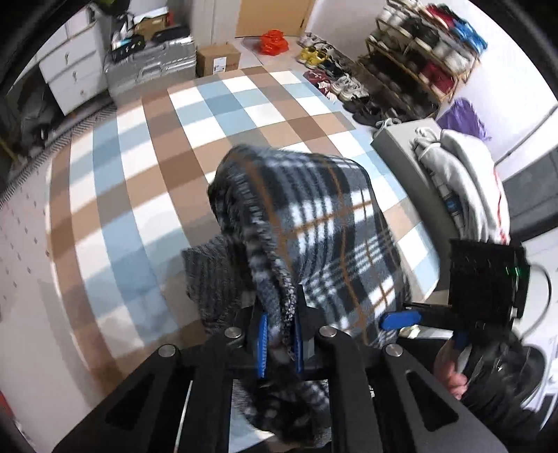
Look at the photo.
Question: What is the distance between the camera and point x=384, y=202?
(A) 75.1 cm (B) 36.8 cm (C) 8.8 cm (D) 18.0 cm
Answer: (B) 36.8 cm

Question: Range to point x=96, y=270?
(A) 49.2 cm (B) 32.7 cm (C) 74.0 cm (D) 21.8 cm
Answer: (D) 21.8 cm

Question: Tell me how far into the scene point x=391, y=351 sits, measured from the camera.
(A) 3.7 cm (B) 6.4 cm
Answer: (B) 6.4 cm

Question: Distance from point x=124, y=373 to point x=391, y=351?
(A) 14.2 cm (B) 65.3 cm (C) 6.6 cm (D) 30.5 cm
Answer: (D) 30.5 cm

Question: Depth of point x=270, y=115 from the viewer?
(A) 8.1 cm (B) 36.6 cm (C) 17.3 cm
Answer: (B) 36.6 cm

